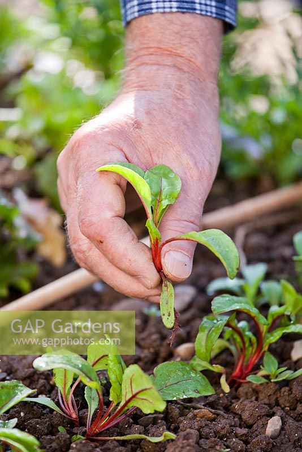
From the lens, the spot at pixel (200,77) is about 26.4 inches away.
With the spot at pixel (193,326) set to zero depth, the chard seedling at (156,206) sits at -5.5 inches.
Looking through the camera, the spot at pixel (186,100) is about 25.3 inches away.
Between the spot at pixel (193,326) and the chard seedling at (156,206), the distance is 6.9 inches.
